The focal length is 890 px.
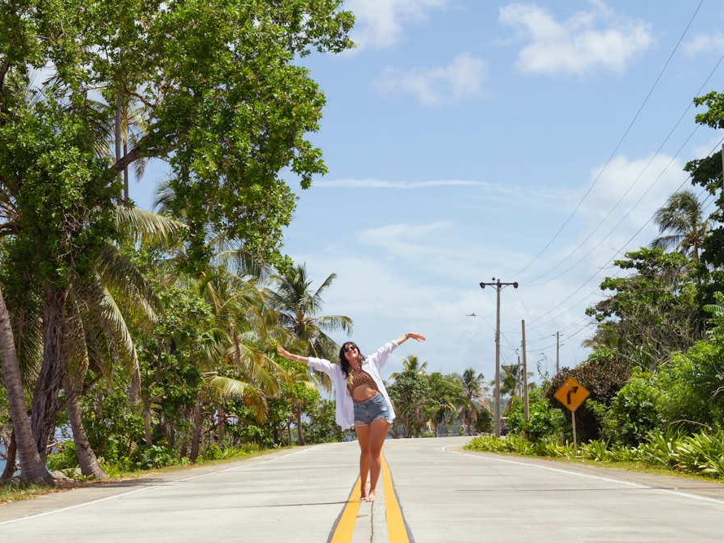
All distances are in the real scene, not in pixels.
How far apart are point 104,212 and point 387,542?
492 inches

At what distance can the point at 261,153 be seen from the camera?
17976 mm

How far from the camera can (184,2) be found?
58.4 feet

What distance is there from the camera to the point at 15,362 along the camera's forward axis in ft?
55.6

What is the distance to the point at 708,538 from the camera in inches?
271

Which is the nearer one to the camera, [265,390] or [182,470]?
[182,470]

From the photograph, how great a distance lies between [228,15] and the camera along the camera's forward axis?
17.3 meters

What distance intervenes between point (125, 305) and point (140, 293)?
2.75 ft

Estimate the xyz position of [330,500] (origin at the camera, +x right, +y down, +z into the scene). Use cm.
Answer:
(-40, 285, 1106)

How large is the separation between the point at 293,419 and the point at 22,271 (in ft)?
136

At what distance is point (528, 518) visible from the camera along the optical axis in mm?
8546

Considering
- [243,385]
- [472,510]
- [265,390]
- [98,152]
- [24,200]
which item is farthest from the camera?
[265,390]

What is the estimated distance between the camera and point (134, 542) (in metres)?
7.45

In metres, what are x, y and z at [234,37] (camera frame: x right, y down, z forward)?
(-2.55, -4.66, 17.72)

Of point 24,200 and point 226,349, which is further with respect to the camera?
point 226,349

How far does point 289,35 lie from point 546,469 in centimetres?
1092

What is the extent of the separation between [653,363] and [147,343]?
23.1 m

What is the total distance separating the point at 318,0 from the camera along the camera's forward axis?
1912 cm

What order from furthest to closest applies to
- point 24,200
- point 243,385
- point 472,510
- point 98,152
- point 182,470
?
1. point 243,385
2. point 182,470
3. point 98,152
4. point 24,200
5. point 472,510

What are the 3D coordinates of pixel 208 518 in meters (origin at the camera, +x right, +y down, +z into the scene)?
(-1.63, 2.63, 9.48)

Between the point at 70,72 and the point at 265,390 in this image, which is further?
the point at 265,390

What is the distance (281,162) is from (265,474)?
689 cm

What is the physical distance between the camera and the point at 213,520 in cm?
919
